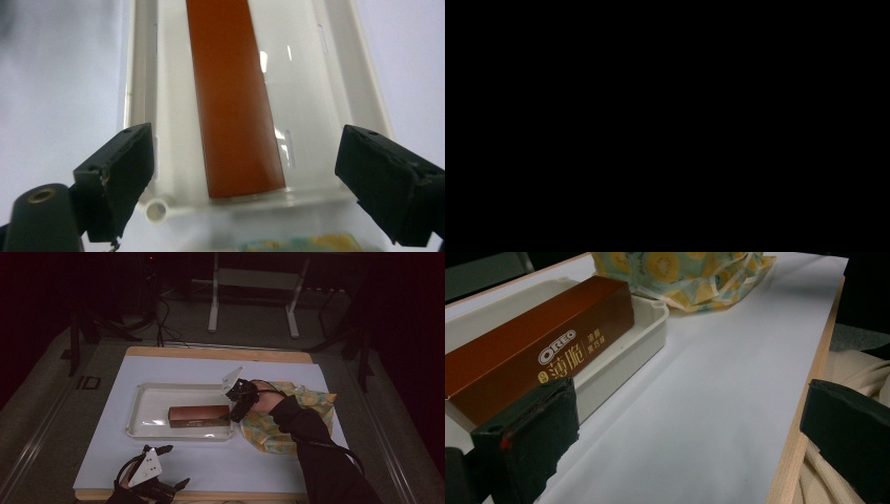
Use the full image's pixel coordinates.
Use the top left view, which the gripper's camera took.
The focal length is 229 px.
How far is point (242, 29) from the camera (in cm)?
16.7
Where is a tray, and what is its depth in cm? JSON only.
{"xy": [142, 79], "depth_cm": 19.4}
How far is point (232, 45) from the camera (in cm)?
16.3
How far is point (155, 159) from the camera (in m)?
0.193
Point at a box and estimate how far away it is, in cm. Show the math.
Position in the image: (234, 105)
Opposite edges: (197, 100), (267, 92)
Apparent size = sqrt((267 - 197)^2 + (100 - 92)^2) = 70 px
Physical size: about 4.8 cm
Depth = focal length * physical size / apparent size = 229 * 4.8 / 70 = 15.7 cm
